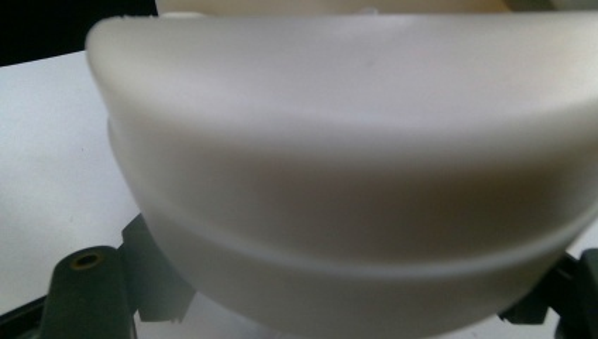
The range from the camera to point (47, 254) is 0.145 meters.
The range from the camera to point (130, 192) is 0.177 meters.
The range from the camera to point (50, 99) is 0.265 meters.
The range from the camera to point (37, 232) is 0.155 meters.
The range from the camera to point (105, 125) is 0.233 meters.
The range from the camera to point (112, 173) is 0.191 meters.
